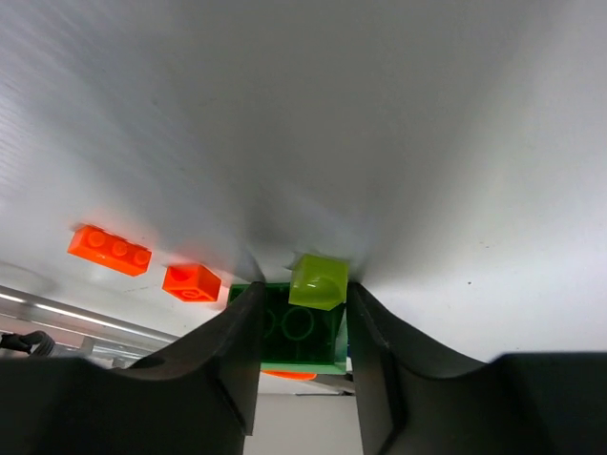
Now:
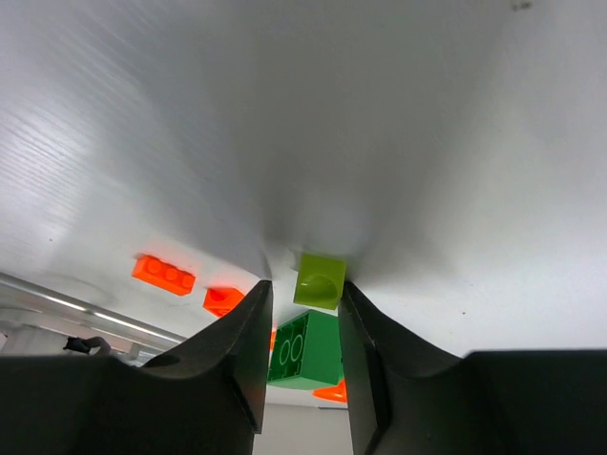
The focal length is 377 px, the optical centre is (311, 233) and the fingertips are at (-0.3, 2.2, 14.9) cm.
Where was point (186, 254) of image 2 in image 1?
[139, 227]
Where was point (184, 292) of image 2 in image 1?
[138, 271]
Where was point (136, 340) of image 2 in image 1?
[88, 332]
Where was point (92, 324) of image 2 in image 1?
[31, 317]
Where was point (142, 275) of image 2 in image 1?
[82, 250]
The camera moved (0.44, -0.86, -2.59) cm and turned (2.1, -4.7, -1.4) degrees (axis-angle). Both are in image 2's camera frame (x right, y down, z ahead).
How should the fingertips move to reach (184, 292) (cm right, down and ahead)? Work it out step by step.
In image 1: (138, 271)
Lens distortion: small
Corrected for the turn = (138, 271) rotated by (-2.1, 4.7, 1.4) degrees = (173, 280)
Shift in y = 280 - 292 = -12 px
Pixels from centre = 280 - 233 = 47 px
Depth = (focal length * move down - pixels from centre * move ahead) / shift = (377 * (-0.86) - 47 * (-2.59)) / (-12) = (-324.22 - (-121.73)) / (-12) = -202.49 / (-12) = 16.9 cm
Right of the camera = (x - centre x) * depth / focal length = (184 - 311) * 16.9 / 377 = -5.7 cm
Down from the camera = (y - centre y) * depth / focal length = (292 - 233) * 16.9 / 377 = 2.6 cm
From the fingertips = (right, down, depth) - fingertips = (-5.7, 2.6, 16.9) - (-0.3, 2.2, 14.9) = (-5.4, 0.4, 2.0) cm
Would the fingertips close on that exact spot? no
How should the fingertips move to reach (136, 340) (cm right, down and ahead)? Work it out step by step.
In image 1: (88, 332)
Lens distortion: small
Corrected for the turn = (88, 332) rotated by (-2.1, 4.7, 1.4) degrees = (124, 337)
Shift in x = 124 - 136 = -12 px
Pixels from centre = 124 - 311 = -187 px
Depth = (focal length * move right - pixels from centre * move ahead) / shift = (377 * 0.44 - (-187) * (-2.59)) / (-12) = (165.88 - 484.33) / (-12) = -318.45 / (-12) = 26.5 cm
Right of the camera = (x - centre x) * depth / focal length = (136 - 311) * 26.5 / 377 = -12.3 cm
Down from the camera = (y - centre y) * depth / focal length = (340 - 233) * 26.5 / 377 = 7.5 cm
From the fingertips = (right, down, depth) - fingertips = (-12.3, 7.5, 26.5) - (-0.3, 2.2, 14.9) = (-12.0, 5.3, 11.6) cm
Would the fingertips close on that exact spot? no
